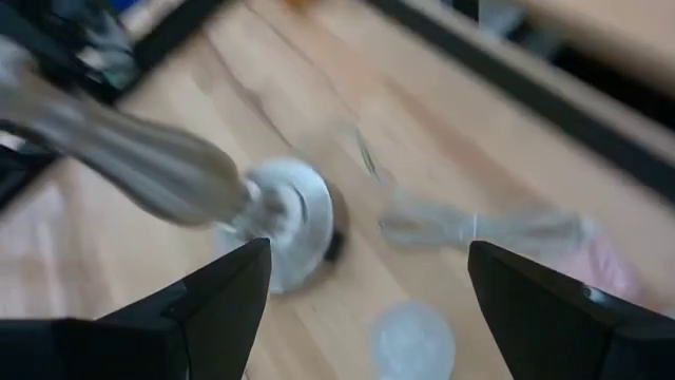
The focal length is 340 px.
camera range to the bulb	26.2 cm
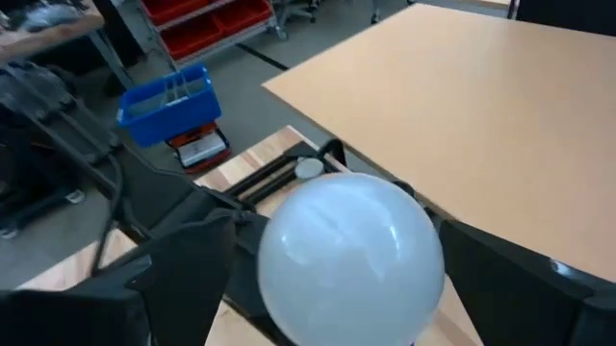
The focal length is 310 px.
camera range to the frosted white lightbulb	8.7 cm
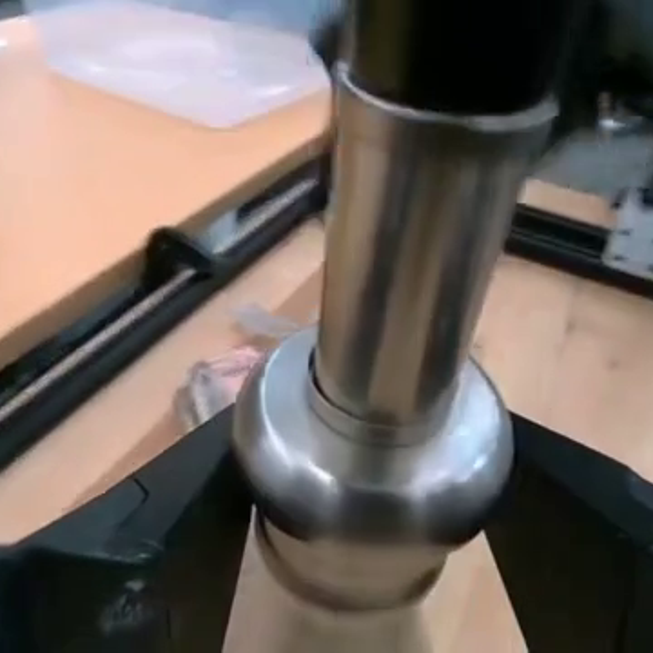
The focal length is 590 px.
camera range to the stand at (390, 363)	6.6 cm
